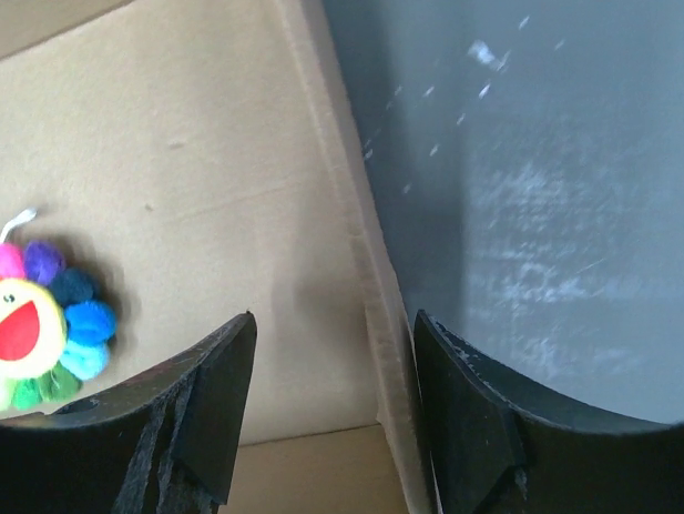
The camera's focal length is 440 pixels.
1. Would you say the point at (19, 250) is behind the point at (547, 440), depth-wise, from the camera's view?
Yes.
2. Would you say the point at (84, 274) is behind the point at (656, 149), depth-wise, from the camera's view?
Yes.
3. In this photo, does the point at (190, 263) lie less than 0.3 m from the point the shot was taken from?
Yes.
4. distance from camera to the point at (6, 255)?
About 0.171 m.
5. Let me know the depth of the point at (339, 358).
About 0.164 m.
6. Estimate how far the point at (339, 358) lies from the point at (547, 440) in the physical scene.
About 0.113 m.
